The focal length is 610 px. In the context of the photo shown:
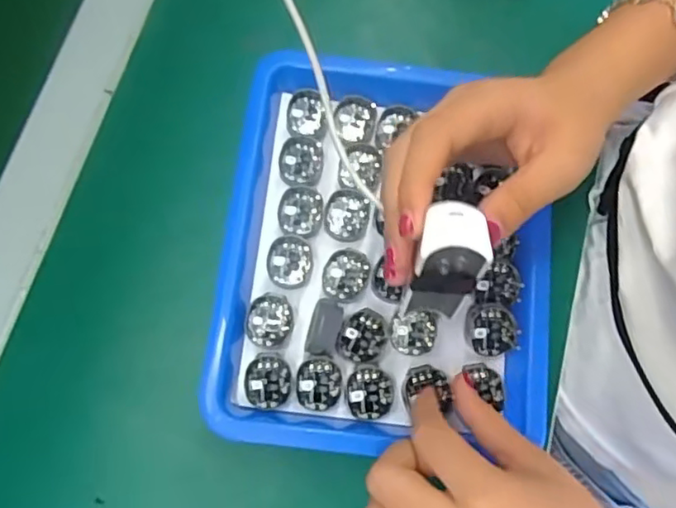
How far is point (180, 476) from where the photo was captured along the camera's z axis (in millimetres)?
319

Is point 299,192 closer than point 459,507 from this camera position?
No

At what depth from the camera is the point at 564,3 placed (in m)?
0.40

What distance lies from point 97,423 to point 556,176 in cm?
26.0

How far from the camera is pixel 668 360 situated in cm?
30.4

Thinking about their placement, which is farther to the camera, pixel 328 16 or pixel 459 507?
pixel 328 16

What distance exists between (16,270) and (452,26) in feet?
1.00

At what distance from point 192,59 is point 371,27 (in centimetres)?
11.7

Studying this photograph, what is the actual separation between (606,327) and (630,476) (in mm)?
95

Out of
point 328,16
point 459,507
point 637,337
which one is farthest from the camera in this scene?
point 328,16

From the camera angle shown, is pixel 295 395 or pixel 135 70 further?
pixel 135 70

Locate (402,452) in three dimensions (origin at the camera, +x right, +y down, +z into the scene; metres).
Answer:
(0.029, 0.091, 0.281)

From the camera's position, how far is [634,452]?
0.35 metres

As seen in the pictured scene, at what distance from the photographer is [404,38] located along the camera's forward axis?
398mm

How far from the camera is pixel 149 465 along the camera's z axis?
0.32m

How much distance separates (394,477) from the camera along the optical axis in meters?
0.27

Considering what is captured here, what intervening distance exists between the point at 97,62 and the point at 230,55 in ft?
0.27

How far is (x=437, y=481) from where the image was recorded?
268 millimetres

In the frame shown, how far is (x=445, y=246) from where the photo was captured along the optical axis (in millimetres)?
231

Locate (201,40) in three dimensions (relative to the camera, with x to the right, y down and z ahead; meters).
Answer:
(-0.084, -0.132, 0.378)

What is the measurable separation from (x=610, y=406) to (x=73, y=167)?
0.34 meters

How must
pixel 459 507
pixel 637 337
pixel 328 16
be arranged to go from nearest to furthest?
pixel 459 507, pixel 637 337, pixel 328 16

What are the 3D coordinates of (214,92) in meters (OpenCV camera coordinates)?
(-0.075, -0.098, 0.372)
